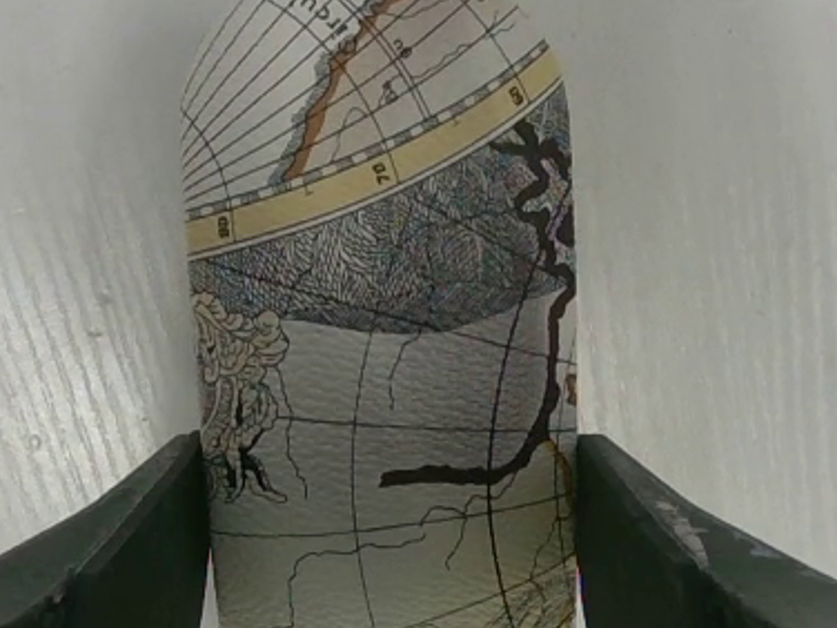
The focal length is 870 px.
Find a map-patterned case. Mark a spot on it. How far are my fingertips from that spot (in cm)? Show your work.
Where the fingertips would meet: at (393, 456), depth ≈ 14.9 cm
Map-patterned case: at (377, 157), depth ≈ 11.9 cm
Ahead = object depth - fingertip depth = 11.9 - 14.9 = -3.0 cm
Right of the fingertips ≈ -0.2 cm
Down from the fingertips ≈ -4.5 cm
Straight-line distance = √(ahead² + right² + down²) = √((-3.0)² + (-0.2)² + (-4.5)²) = 5.4 cm
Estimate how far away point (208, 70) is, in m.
0.123
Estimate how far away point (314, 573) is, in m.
0.128
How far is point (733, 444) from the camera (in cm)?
17.4
